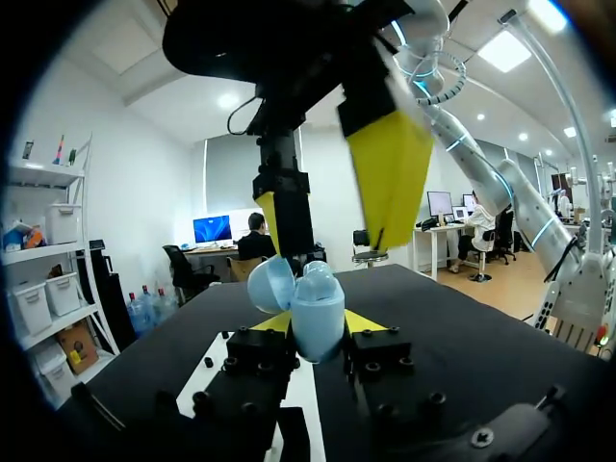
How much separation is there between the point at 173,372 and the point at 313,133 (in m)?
3.18

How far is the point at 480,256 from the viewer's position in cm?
196.9

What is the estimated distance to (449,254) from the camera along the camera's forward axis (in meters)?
2.80

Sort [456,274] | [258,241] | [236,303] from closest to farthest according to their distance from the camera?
[236,303] < [258,241] < [456,274]

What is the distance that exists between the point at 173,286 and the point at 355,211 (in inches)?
108.60

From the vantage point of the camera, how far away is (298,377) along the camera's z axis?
193 mm

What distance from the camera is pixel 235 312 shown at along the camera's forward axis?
1.339ft

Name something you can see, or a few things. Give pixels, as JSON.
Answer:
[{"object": "lid", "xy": [271, 284]}]

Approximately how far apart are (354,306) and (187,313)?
0.39 metres

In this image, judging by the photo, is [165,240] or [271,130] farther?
[165,240]

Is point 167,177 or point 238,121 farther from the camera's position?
point 238,121

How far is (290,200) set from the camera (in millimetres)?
109

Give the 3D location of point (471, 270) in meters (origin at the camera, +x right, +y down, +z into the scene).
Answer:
(2.205, 0.517, 2.270)

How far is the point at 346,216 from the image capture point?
2.85 metres

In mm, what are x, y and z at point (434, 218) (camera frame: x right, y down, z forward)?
(1452, -198, 2218)

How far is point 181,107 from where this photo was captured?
1.67 m

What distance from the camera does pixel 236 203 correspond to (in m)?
2.85

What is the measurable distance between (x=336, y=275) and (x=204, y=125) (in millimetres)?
2900
